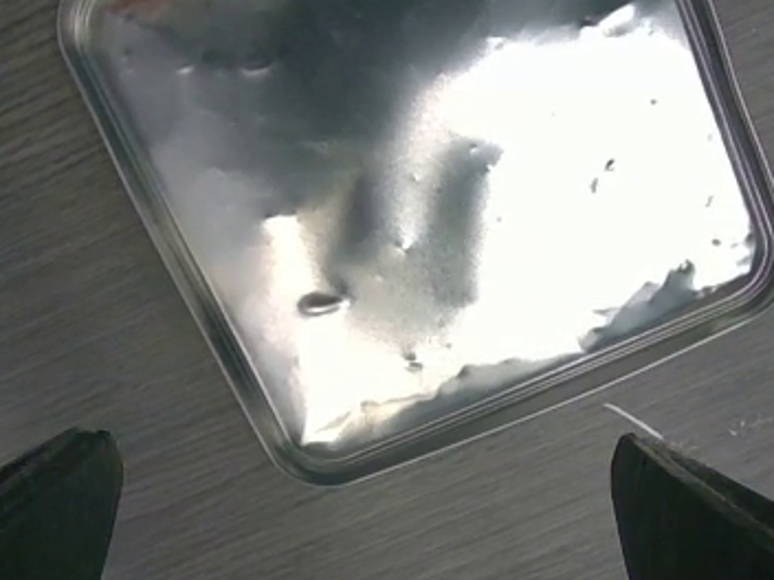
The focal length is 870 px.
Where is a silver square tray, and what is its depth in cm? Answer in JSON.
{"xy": [425, 137], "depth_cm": 27.6}
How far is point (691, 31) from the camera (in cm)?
26.4
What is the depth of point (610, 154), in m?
0.275
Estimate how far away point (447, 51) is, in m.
0.269
